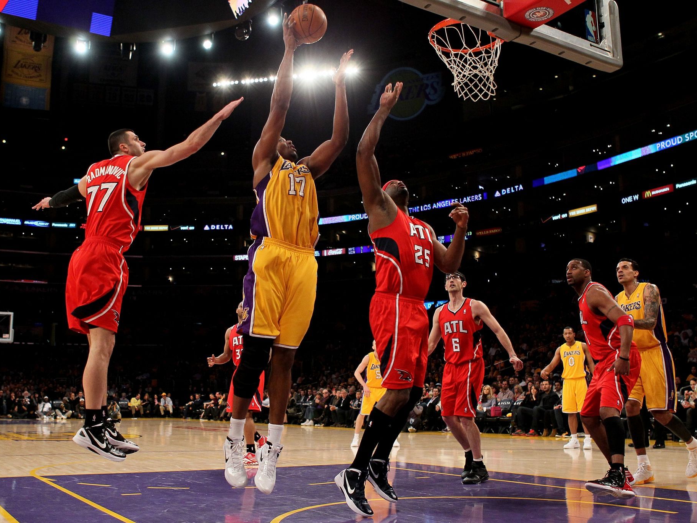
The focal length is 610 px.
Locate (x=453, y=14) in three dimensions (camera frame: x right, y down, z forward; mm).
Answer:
(961, -2268, 5600)

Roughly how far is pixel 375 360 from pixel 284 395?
7047mm

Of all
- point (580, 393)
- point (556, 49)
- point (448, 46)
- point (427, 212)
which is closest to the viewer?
point (556, 49)

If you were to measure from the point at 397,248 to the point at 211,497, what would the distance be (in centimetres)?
268

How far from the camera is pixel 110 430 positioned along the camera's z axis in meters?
4.24

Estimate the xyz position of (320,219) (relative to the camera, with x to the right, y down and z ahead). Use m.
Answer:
(-1.71, -2.52, 36.88)

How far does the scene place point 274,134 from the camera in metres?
4.48

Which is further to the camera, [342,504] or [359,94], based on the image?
[359,94]

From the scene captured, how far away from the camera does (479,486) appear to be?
6127 mm

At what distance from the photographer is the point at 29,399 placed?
24.6 metres

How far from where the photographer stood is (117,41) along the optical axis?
1975 centimetres

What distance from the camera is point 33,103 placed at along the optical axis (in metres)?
31.1

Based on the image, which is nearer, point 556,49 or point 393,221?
point 393,221

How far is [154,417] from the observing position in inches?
1065

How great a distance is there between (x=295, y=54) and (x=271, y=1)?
1200cm

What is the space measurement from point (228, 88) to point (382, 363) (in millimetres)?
32271

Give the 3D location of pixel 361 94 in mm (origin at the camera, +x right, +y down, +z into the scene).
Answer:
(762, -9756, 35749)

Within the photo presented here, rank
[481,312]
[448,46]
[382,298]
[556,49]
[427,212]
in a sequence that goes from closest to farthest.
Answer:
[382,298] < [556,49] < [481,312] < [448,46] < [427,212]

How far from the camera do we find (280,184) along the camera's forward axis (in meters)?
4.47

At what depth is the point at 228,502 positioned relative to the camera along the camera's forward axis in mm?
5049

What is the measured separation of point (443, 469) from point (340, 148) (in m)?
4.70

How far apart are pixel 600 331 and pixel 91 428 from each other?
4943 millimetres

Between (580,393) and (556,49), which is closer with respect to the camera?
(556,49)
